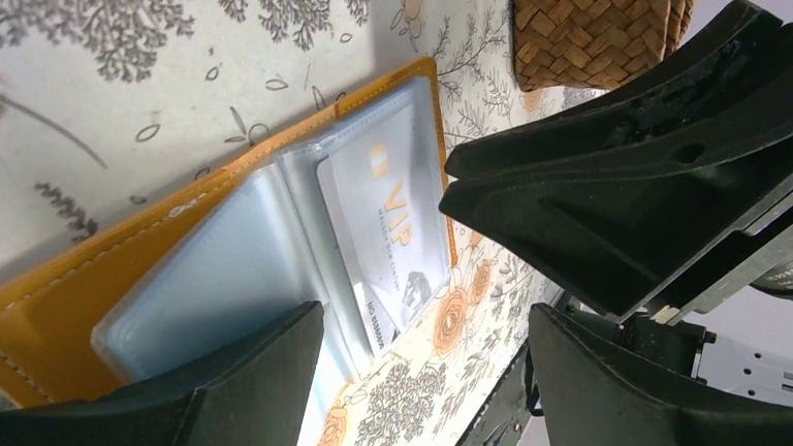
(1) how far do the fingers have to go forward to get to the basket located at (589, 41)
Solution: 15.2 cm
(2) Horizontally speaking, is the basket right of the tool tip? Reply YES or NO.
Solution: YES
(3) Side of the orange cover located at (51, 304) with respect to the end effector: left or right?
Solution: left
